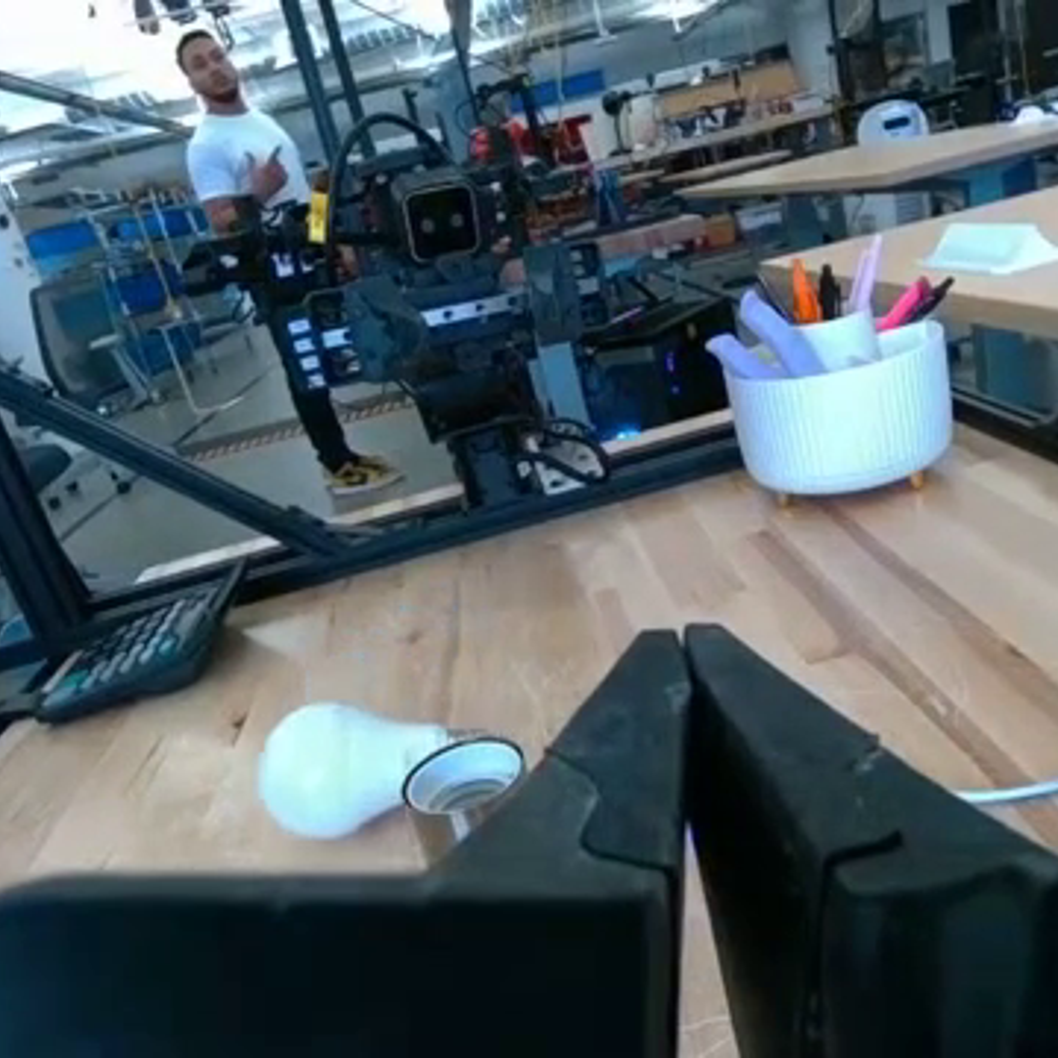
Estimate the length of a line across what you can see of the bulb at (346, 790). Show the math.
Actual span ≈ 5.5 cm
Opposite edges: (336, 837), (363, 714)
Apparent span = √((363 - 336)² + (837 - 714)²) = 126 px
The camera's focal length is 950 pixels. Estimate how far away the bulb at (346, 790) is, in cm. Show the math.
Distance from the camera = focal length · actual span / apparent span = 950 · 5.5 / 126 = 41.5 cm
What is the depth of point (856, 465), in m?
0.615
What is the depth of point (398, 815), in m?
0.425
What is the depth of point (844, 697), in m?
0.422
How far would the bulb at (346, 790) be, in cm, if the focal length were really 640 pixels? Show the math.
Distance from the camera = focal length · actual span / apparent span = 640 · 5.5 / 126 = 27.9 cm
